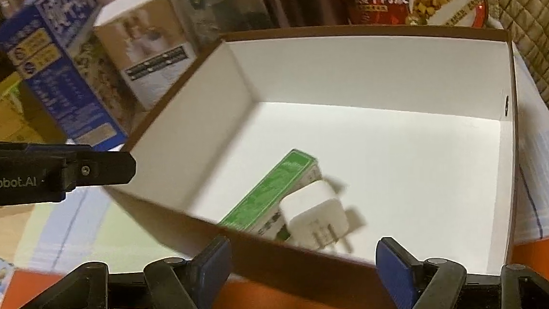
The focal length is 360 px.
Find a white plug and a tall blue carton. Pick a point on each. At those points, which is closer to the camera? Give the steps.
White plug: at (314, 215), depth ≈ 29.9 cm
Tall blue carton: at (49, 41), depth ≈ 39.5 cm
Compare the depths: 29.9 < 39.5
Closer to the camera: white plug
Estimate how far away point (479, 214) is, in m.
0.305
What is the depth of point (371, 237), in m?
0.327
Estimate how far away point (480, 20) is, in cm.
42.0
